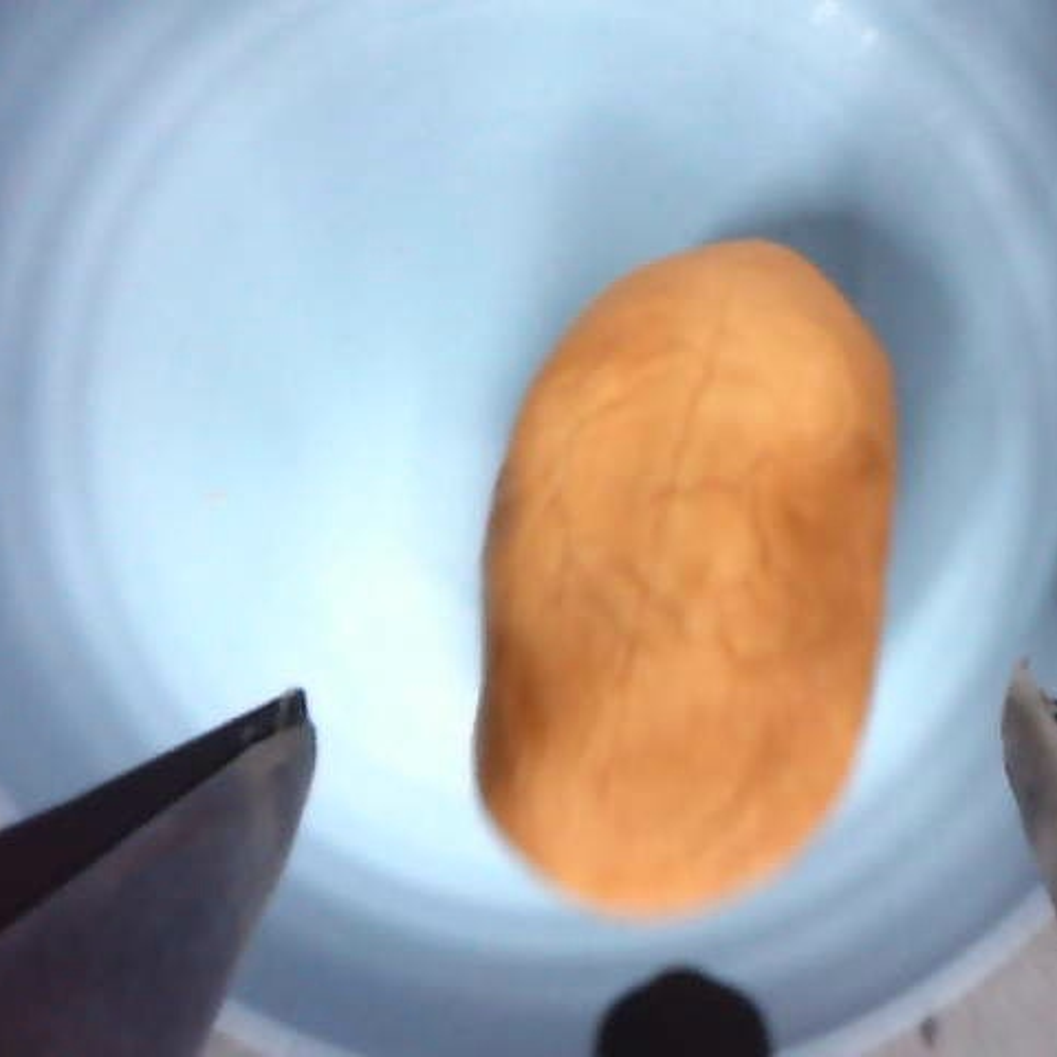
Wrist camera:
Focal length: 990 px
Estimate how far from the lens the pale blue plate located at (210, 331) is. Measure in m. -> Roughly 0.162 m from the viewpoint.
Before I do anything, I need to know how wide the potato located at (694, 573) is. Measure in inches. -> Looks like 2.0 in.
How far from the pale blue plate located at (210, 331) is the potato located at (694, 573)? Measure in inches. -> The distance is about 4.0 in.
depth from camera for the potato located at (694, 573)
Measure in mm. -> Estimated at 109 mm.
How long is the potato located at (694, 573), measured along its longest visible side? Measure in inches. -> 3.2 in.
